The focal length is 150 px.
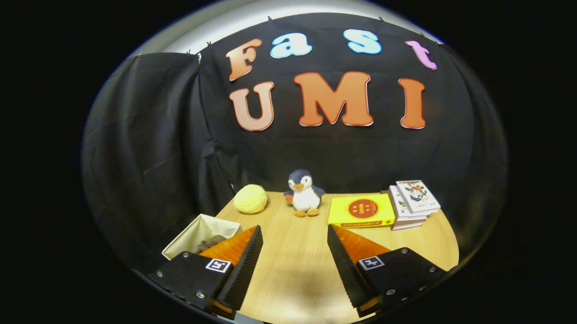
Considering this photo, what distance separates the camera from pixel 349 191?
797 mm

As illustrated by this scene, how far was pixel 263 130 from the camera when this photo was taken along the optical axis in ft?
2.664

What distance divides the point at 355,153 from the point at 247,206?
59.4 cm

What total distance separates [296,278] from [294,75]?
0.944 metres

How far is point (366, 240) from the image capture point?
0.100 m

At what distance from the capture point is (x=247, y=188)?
2.243 feet

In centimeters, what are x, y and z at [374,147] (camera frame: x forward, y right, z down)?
(63.3, 39.2, -11.4)

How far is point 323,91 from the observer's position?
586mm

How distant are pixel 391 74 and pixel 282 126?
0.653 metres

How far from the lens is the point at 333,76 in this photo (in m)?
0.533

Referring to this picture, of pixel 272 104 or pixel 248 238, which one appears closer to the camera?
pixel 248 238

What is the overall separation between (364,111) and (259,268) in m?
0.831

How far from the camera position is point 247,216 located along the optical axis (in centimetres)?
64.9

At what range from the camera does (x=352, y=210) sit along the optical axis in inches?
21.10

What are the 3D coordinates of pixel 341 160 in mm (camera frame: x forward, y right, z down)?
(731, 248, -44)

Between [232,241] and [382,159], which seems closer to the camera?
[232,241]

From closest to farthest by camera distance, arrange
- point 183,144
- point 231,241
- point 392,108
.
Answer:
point 231,241
point 392,108
point 183,144

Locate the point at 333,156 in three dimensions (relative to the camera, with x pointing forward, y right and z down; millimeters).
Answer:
(739, 206, -68)

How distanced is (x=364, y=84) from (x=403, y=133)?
1.044 feet

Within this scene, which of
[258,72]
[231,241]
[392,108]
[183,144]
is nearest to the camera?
[231,241]

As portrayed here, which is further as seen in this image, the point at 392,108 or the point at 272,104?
the point at 272,104

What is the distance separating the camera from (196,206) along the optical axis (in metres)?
0.859

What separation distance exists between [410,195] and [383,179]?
213mm
